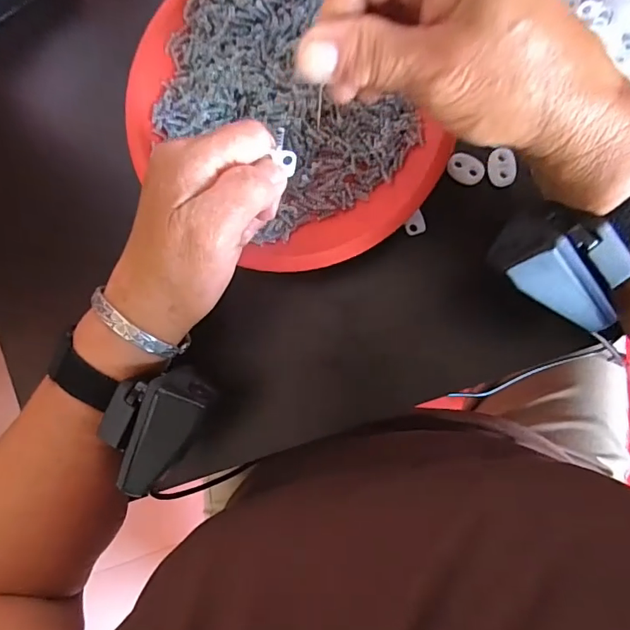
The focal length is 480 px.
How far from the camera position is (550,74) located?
203 millimetres

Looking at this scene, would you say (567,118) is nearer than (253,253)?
Yes

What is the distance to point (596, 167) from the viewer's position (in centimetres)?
21.9

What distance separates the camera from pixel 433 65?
202mm

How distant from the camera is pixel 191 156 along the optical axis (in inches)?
8.49

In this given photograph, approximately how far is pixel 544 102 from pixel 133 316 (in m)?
0.196

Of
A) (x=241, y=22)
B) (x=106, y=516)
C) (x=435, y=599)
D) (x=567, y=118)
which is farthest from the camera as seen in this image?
(x=241, y=22)

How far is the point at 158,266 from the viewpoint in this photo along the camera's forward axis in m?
0.216

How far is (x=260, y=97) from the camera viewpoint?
0.313 meters

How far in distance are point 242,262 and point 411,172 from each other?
113 millimetres

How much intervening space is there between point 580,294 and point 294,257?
0.151 meters

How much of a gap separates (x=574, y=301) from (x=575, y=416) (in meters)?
0.320

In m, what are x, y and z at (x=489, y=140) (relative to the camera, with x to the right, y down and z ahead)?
(0.072, -0.072, 0.221)

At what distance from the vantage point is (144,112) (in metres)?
0.310

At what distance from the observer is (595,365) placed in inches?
19.78

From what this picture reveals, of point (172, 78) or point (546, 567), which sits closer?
point (546, 567)

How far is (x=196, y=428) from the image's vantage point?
8.66 inches

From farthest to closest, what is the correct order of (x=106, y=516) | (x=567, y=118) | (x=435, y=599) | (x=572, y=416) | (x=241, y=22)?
1. (x=572, y=416)
2. (x=241, y=22)
3. (x=106, y=516)
4. (x=567, y=118)
5. (x=435, y=599)

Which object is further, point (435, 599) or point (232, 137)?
point (232, 137)

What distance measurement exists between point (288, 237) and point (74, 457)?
0.177m

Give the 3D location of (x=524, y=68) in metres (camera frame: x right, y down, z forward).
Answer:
(0.077, -0.091, 0.200)

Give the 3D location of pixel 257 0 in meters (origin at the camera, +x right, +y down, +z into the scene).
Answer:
(-0.037, -0.189, 0.318)

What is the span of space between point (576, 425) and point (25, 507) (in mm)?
500
